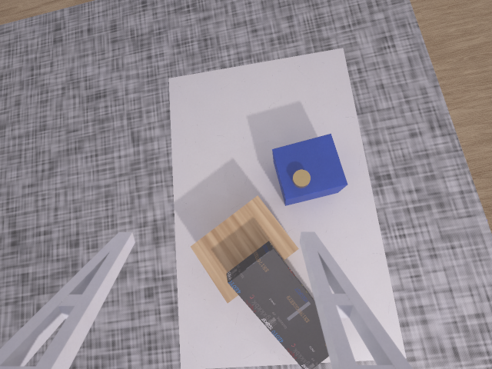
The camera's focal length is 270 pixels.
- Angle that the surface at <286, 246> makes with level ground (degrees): 0 degrees
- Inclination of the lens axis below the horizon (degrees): 76 degrees
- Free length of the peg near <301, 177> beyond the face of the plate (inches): 0.4 inches
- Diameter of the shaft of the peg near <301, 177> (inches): 0.7 inches
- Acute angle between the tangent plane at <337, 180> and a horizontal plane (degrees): 0 degrees
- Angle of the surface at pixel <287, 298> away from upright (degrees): 63 degrees
